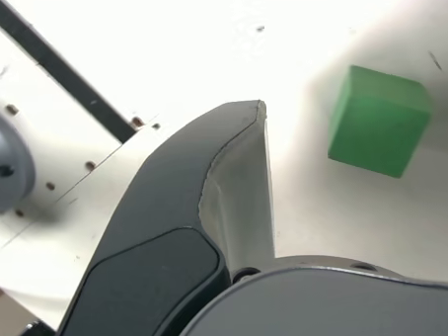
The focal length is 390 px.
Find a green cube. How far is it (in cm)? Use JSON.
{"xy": [380, 120], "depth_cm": 18.3}
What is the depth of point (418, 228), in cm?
25.9
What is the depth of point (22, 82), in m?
0.27
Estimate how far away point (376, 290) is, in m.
0.06
